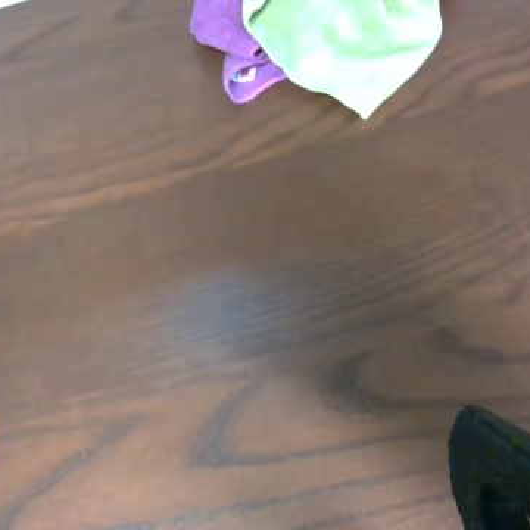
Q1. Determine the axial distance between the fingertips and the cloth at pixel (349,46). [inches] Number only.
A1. 15

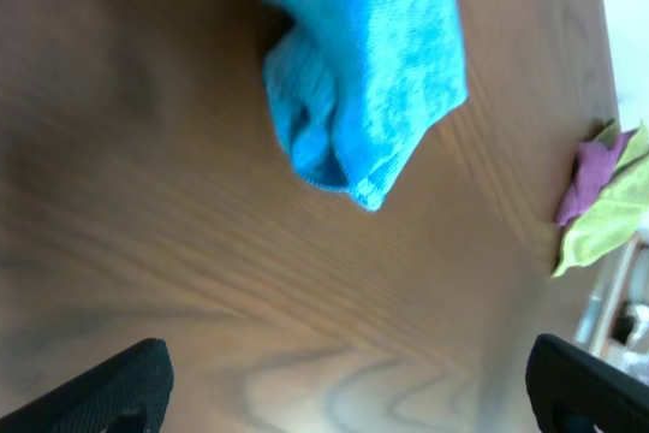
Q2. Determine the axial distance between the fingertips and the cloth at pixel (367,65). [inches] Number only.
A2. 5

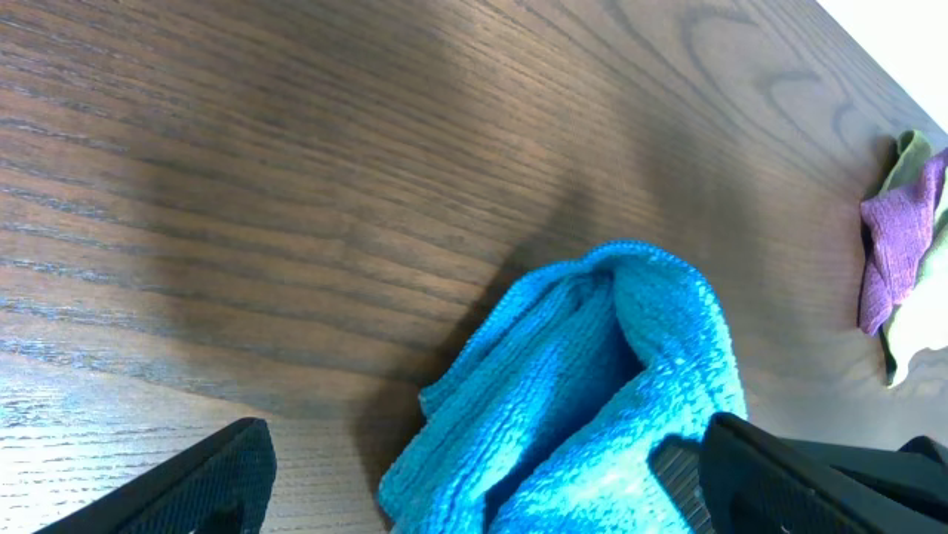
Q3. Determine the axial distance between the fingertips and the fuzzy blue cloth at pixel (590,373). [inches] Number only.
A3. 3

